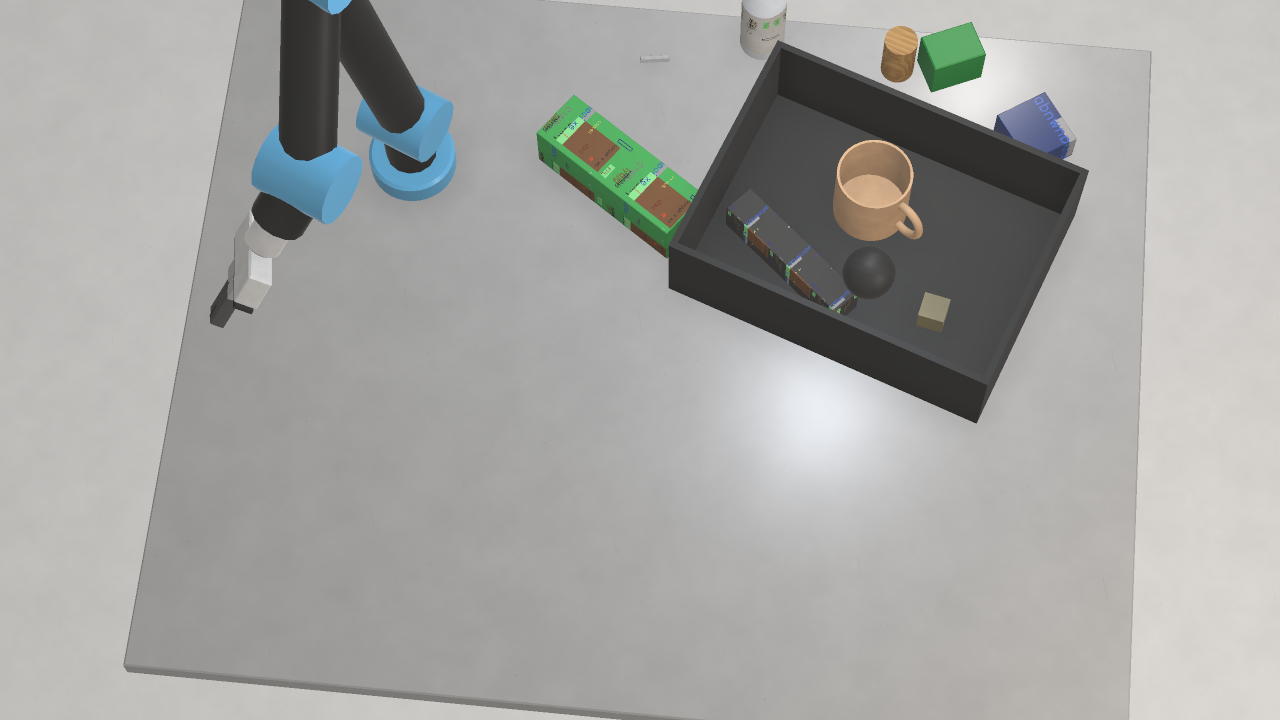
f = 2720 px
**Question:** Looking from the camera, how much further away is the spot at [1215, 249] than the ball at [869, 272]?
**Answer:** About 84cm

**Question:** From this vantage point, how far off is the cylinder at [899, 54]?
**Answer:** About 329cm

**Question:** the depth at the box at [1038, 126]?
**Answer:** About 328cm

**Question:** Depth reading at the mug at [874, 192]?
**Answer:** About 329cm

